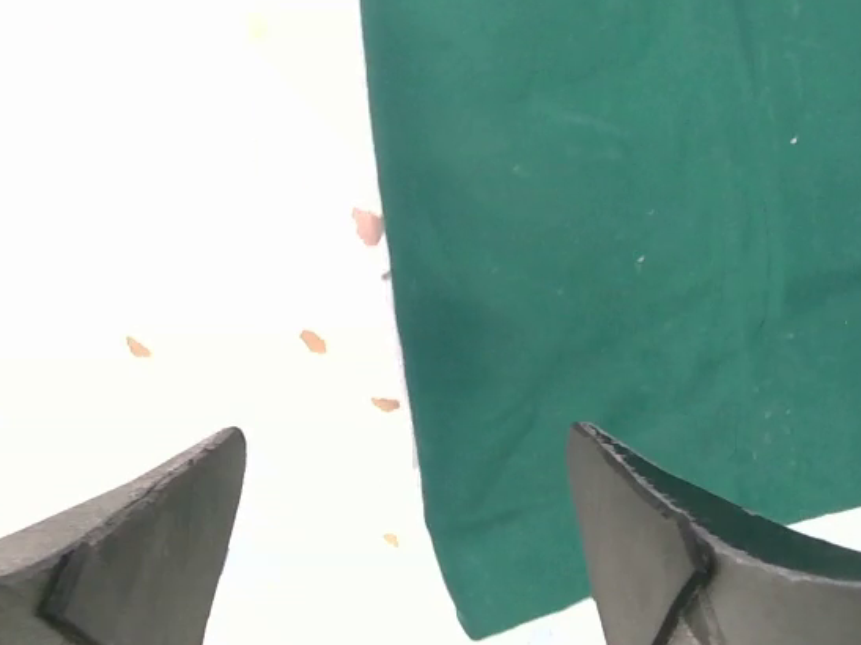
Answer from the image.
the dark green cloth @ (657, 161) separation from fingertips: 16.8cm
